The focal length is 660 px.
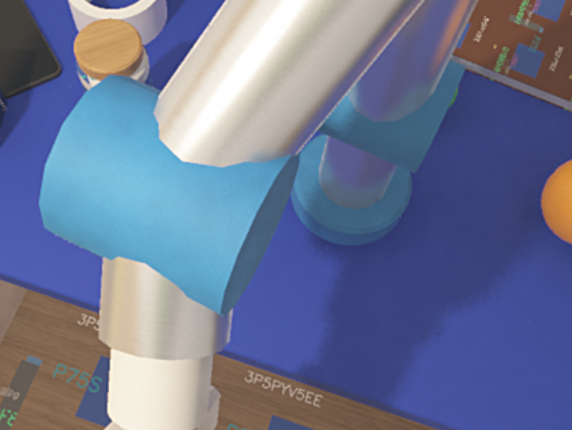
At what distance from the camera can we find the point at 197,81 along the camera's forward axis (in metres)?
0.269

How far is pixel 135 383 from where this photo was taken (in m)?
0.302

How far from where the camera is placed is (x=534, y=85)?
700mm

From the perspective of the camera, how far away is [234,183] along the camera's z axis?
0.270 metres

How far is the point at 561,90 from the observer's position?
69.9 centimetres

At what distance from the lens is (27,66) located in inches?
26.40

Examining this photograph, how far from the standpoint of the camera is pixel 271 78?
0.260 meters

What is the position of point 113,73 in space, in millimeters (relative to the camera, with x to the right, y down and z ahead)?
(-139, -113, 527)

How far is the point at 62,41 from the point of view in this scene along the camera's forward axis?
69.7cm

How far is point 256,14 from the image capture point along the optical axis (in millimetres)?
257
